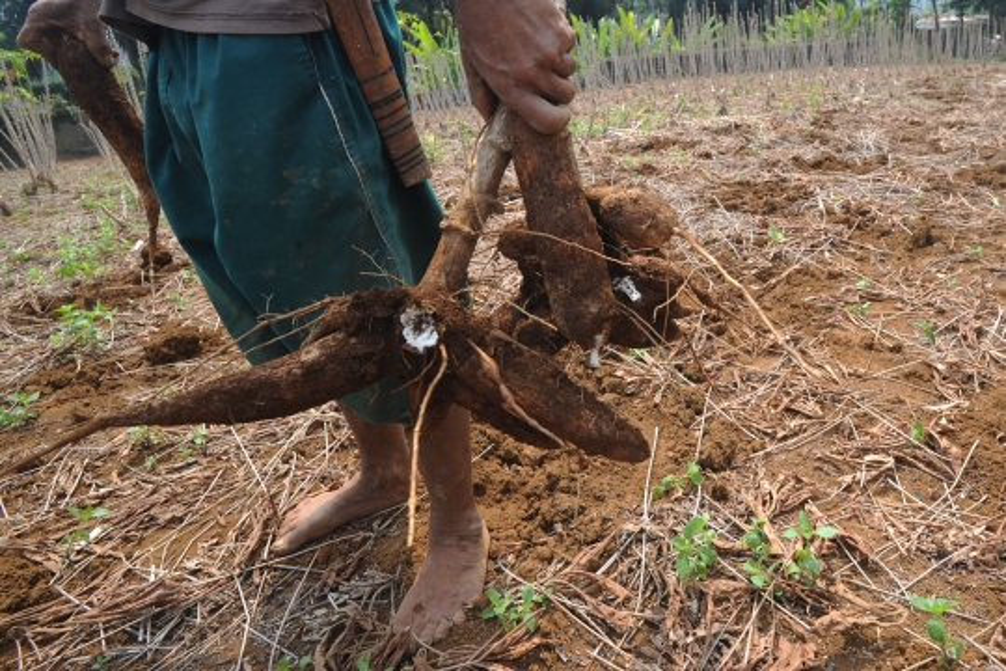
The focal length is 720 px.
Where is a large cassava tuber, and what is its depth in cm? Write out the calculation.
Position in the image: (563, 235)
Opposite edges: (520, 118), (595, 345)
Span in the image = √((595 - 520)² + (345 - 118)²) = 239 px
Actual span ≈ 27.9 cm
Depth = focal length × actual span / span in the image = 720 × 27.9 / 239 = 84.1 cm
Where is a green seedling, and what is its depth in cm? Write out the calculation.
Position in the image: (805, 548)
Opposite edges: (803, 582), (809, 515)
Span in the image = √((809 - 803)² + (582 - 515)²) = 67 px
Actual span ≈ 9.0 cm
Depth = focal length × actual span / span in the image = 720 × 9.0 / 67 = 96.7 cm
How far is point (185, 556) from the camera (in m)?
1.191
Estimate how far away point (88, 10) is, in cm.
97.0
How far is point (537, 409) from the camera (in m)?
0.812
